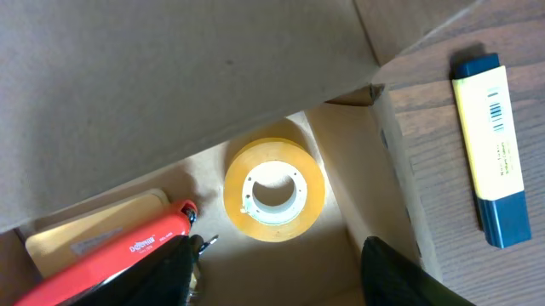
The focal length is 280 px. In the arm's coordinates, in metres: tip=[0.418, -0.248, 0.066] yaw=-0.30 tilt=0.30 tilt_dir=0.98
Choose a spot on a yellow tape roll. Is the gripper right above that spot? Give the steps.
Yellow tape roll: at (269, 223)
Spot straight below the gripper: (263, 194)
Error right in the picture ≈ 0.003 m
Error up in the picture ≈ -0.015 m
Picture right, in the arm's axes = (cos(yaw), sin(yaw)) = (cos(-0.30), sin(-0.30)) = (0.955, -0.296)
Picture up, in the arm's axes = (-sin(yaw), cos(yaw)) = (0.296, 0.955)
Move = error right × picture right + error up × picture up = 0.003 × (0.955, -0.296) + (-0.015) × (0.296, 0.955) = (-0.002, -0.015) m
Goal = tip + move = (0.418, -0.248) + (-0.002, -0.015) = (0.416, -0.263) m
Distance to move = √((-0.002)² + (-0.015)²) = 0.015 m
Lined up (within 0.02 m)? 0.015 < 0.02, so yes
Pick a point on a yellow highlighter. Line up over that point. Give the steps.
Yellow highlighter: at (479, 82)
Spot straight below the gripper: (263, 194)
Error right in the picture ≈ 0.117 m
Error up in the picture ≈ 0.063 m
Picture right, in the arm's axes = (cos(yaw), sin(yaw)) = (cos(-0.30), sin(-0.30)) = (0.955, -0.296)
Picture up, in the arm's axes = (-sin(yaw), cos(yaw)) = (0.296, 0.955)
Move = error right × picture right + error up × picture up = 0.117 × (0.955, -0.296) + 0.063 × (0.296, 0.955) = (0.130, 0.026) m
Goal = tip + move = (0.418, -0.248) + (0.130, 0.026) = (0.548, -0.222) m
Distance to move = √(0.130² + 0.026²) = 0.133 m
Lined up to begin with (within 0.02 m)? 0.133 ≥ 0.02, so no
